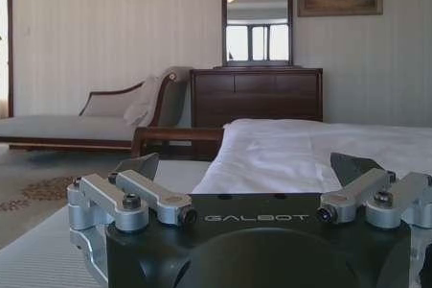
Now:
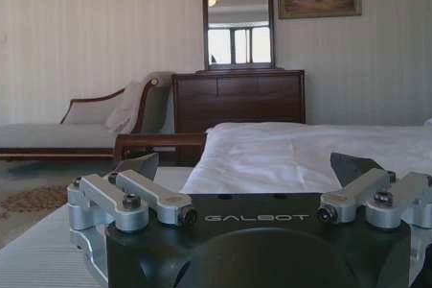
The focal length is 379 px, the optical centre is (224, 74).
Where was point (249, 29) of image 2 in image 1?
[267, 26]
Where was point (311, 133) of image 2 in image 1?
[329, 132]
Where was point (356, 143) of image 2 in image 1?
[376, 143]
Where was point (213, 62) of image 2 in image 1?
[230, 59]
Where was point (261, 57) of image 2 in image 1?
[279, 54]
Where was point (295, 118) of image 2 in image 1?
[313, 116]
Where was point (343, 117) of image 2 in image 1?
[361, 117]
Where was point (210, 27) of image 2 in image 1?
[228, 23]
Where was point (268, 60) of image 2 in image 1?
[286, 57]
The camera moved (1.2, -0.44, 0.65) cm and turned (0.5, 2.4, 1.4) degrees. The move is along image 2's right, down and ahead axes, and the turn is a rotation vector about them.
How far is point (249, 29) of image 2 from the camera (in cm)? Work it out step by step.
In image 1: (267, 26)
Lens distortion: small
Corrected for the turn = (267, 26) rotated by (-0.5, -2.4, -1.4) degrees = (250, 29)
Parallax in x = 250 - 249 = 1 px, too small to triangulate
Depth ~ 368.6 cm
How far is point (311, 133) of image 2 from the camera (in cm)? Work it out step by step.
In image 1: (329, 132)
Lens distortion: small
Corrected for the turn = (329, 132) rotated by (-0.5, -2.4, -1.4) degrees = (314, 132)
Parallax in x = 314 - 311 = 3 px, too small to triangulate
Depth ~ 144.6 cm
